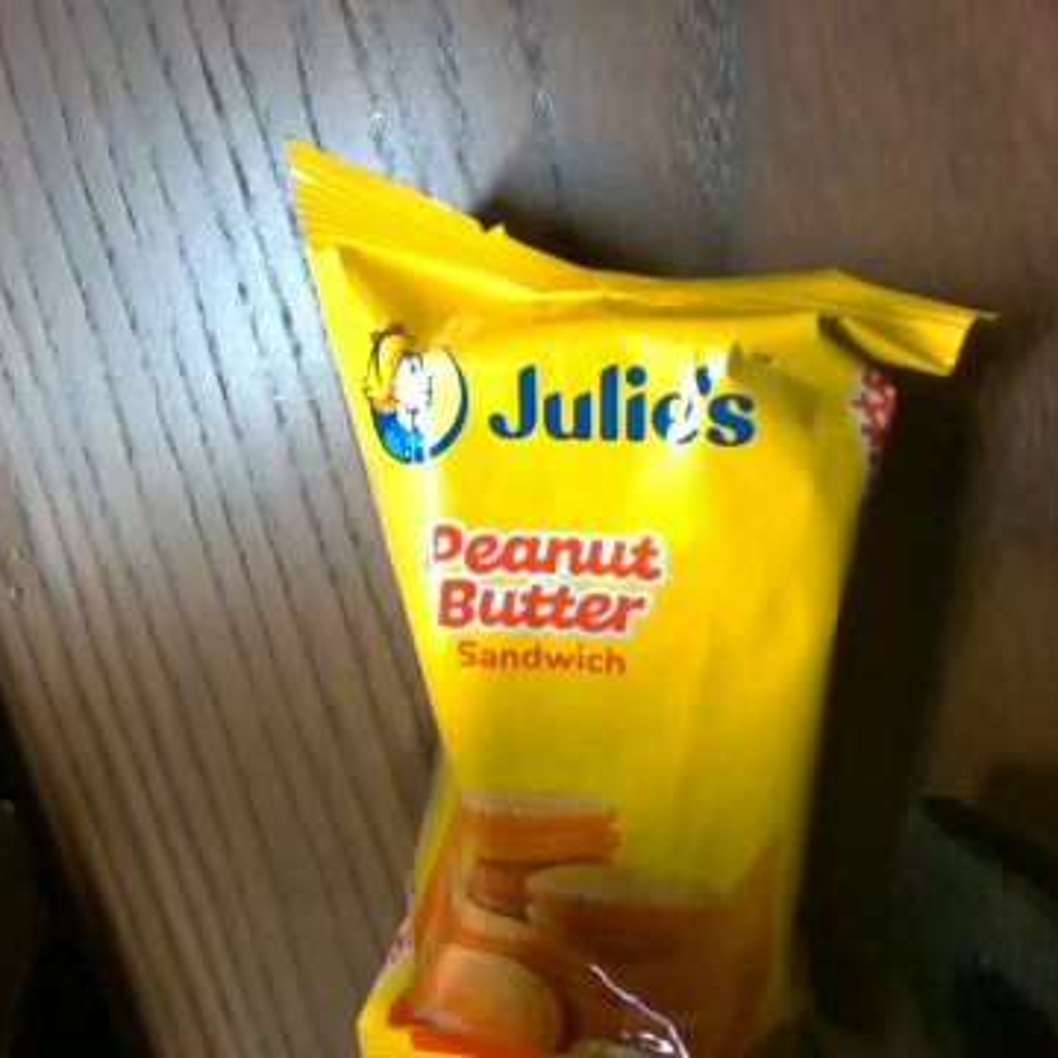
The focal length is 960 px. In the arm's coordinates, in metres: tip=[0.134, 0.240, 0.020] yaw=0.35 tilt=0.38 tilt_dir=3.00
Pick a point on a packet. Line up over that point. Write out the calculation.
Packet: pixel (621, 424)
Going straight down, the gripper lands at: (459, 860)
Offset right in the image ~ 0.013 m
Offset up in the image ~ 0.044 m
Image right, in the arm's axes = (cos(yaw), sin(yaw)) = (cos(0.35), sin(0.35)) = (0.939, 0.343)
Image up, in the arm's axes = (-sin(yaw), cos(yaw)) = (-0.343, 0.939)
Move = offset right * image right + offset up * image up = 0.013 * (0.939, 0.343) + 0.044 * (-0.343, 0.939) = (-0.003, 0.046) m
New position = tip + move = (0.134, 0.240) + (-0.003, 0.046) = (0.131, 0.286) m
Distance to move = sqrt((-0.003)**2 + 0.046**2) = 0.046 m
Lined up before the move (within 0.02 m)? 0.046 >= 0.02, so no
